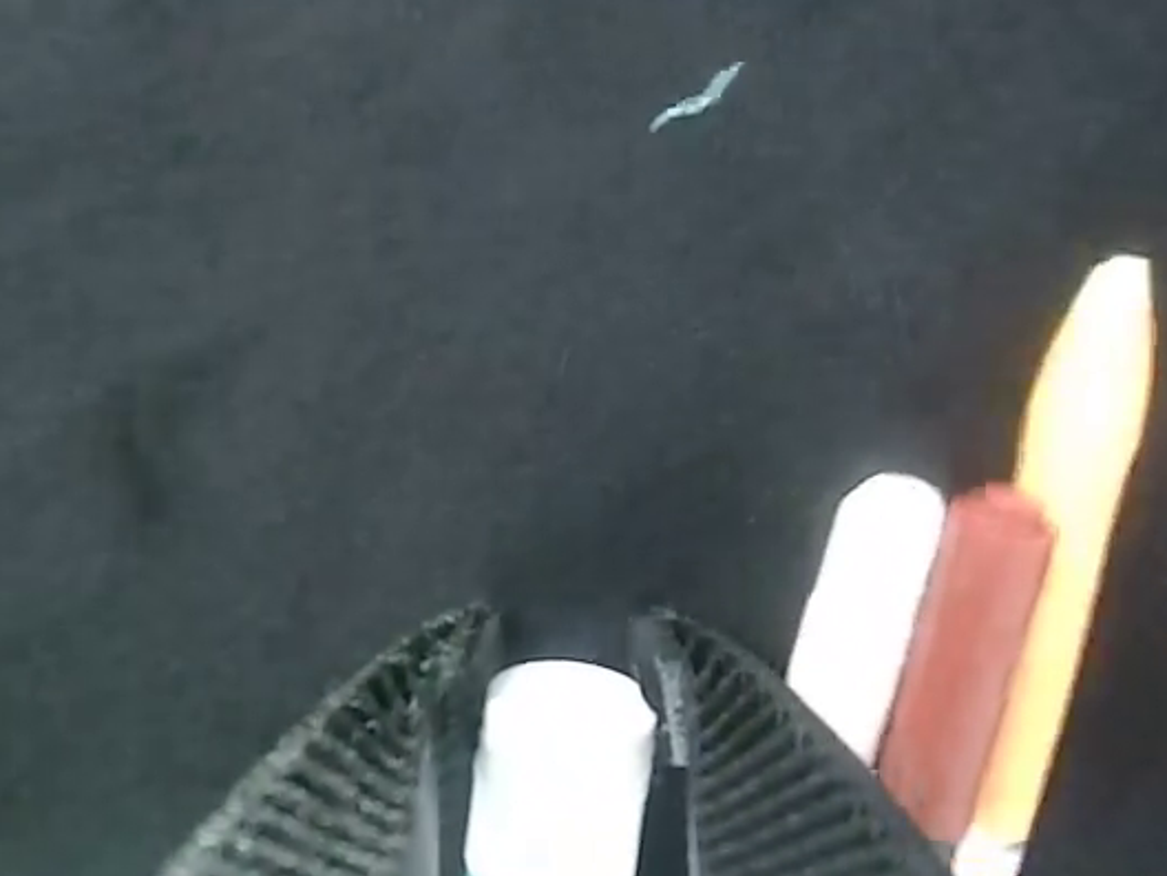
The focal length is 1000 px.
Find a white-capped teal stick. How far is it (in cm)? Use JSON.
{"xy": [555, 766], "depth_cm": 12.0}
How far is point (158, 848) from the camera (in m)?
0.137
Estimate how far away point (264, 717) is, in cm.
13.2
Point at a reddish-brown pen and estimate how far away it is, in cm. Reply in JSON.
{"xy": [964, 658], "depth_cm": 12.2}
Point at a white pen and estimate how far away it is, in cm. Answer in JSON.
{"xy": [865, 591], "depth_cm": 12.5}
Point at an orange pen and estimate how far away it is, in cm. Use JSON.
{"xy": [1075, 414], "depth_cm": 11.9}
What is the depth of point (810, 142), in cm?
11.4
